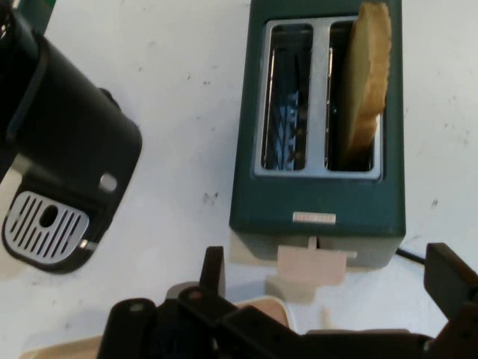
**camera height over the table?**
480 mm

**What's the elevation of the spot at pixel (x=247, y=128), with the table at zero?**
156 mm

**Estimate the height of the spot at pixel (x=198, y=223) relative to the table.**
0 mm

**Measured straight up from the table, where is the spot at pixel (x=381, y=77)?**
207 mm

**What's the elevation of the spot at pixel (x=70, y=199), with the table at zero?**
29 mm

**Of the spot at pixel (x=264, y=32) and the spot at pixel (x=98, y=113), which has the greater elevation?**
the spot at pixel (x=264, y=32)

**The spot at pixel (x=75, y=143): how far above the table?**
115 mm

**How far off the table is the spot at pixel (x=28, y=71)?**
196 mm

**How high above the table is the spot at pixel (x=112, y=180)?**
36 mm

